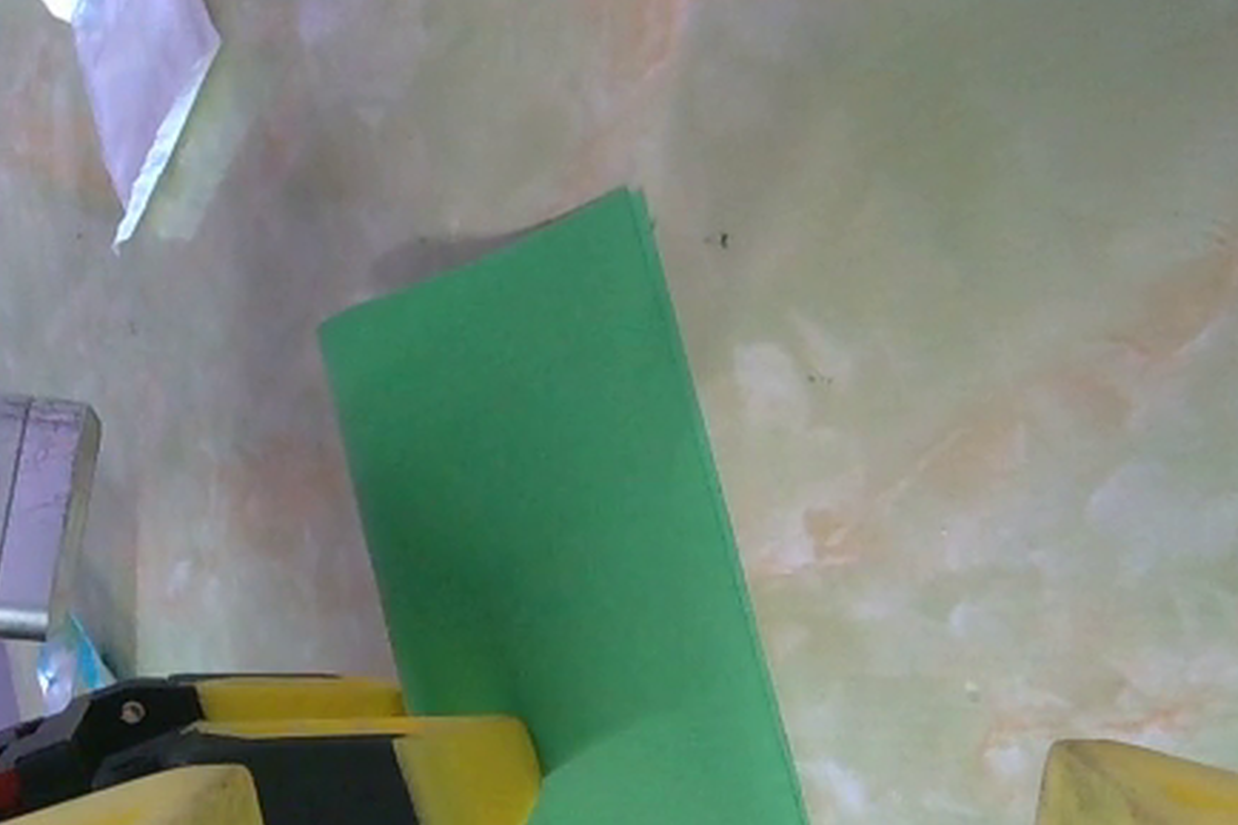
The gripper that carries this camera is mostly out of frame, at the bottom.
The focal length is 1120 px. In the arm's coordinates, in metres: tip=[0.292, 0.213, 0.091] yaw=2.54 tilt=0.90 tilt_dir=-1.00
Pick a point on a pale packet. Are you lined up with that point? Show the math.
Pale packet: pixel (129, 1)
Where the gripper would land if lowered straight down: (1101, 592)
Offset right in the picture ≈ -0.309 m
Offset up in the picture ≈ 0.124 m
Picture right, in the arm's axes = (cos(yaw), sin(yaw)) = (cos(2.54), sin(2.54)) = (-0.824, 0.566)
Picture up, in the arm's axes = (-sin(yaw), cos(yaw)) = (-0.566, -0.824)
Move = offset right × picture right + offset up × picture up = -0.309 × (-0.824, 0.566) + 0.124 × (-0.566, -0.824) = (0.184, -0.277) m
New position = tip + move = (0.292, 0.213) + (0.184, -0.277) = (0.476, -0.064) m
Distance to move = √(0.184² + (-0.277)²) = 0.333 m
Lined up (within 0.02 m)? 0.333 ≥ 0.02, so no
